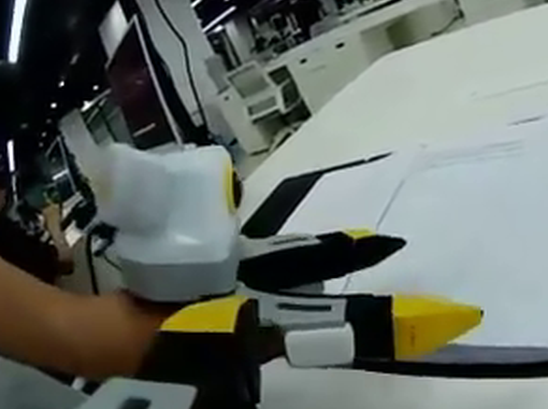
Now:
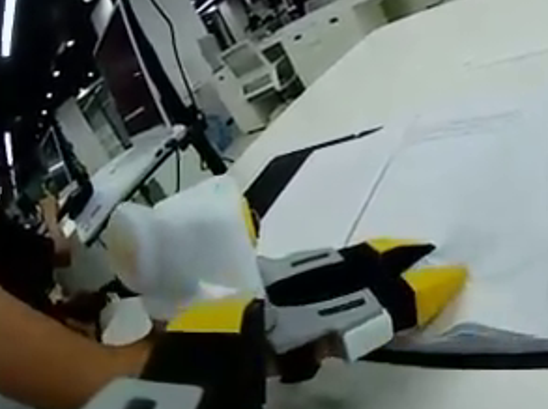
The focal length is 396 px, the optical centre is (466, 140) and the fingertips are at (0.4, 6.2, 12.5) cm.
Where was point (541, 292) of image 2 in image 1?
[544, 308]
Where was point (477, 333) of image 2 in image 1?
[483, 345]
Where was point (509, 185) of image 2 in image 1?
[515, 210]
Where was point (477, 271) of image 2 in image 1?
[483, 290]
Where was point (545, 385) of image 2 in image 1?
[547, 392]
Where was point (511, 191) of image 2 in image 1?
[516, 215]
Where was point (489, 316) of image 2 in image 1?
[493, 332]
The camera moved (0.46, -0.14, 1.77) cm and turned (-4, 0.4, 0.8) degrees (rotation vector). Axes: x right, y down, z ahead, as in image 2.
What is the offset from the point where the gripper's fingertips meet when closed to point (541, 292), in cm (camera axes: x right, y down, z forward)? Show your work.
Match in image 1: (544, 308)
Lens distortion: too large to triangulate
Depth by eye ≈ 21.0 cm
Right of the camera ≈ 4.3 cm
Down from the camera ≈ 8.6 cm
From the fingertips = (right, down, depth) − fingertips = (4.3, 8.6, 21.0) − (0.4, 6.2, 12.5) = (3.9, 2.4, 8.5) cm
Would the fingertips close on that exact spot? no
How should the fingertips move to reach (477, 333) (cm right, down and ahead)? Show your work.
Match in image 1: (483, 345)
Lens distortion: too large to triangulate
Depth by eye ≈ 20.1 cm
Right of the camera ≈ 0.6 cm
Down from the camera ≈ 10.7 cm
From the fingertips = (right, down, depth) − fingertips = (0.6, 10.7, 20.1) − (0.4, 6.2, 12.5) = (0.2, 4.5, 7.6) cm
Would the fingertips close on that exact spot? no
